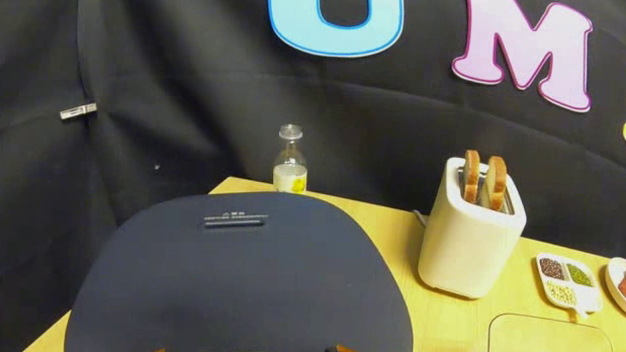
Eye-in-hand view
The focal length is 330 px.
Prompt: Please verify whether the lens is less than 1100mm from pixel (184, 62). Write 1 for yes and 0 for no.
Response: 1

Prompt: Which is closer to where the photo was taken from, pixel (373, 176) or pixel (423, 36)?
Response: Pixel (423, 36)

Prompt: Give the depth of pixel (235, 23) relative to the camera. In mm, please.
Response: 620mm

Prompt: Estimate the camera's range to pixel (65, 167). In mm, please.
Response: 646mm

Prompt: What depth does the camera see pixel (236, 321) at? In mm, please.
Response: 163mm

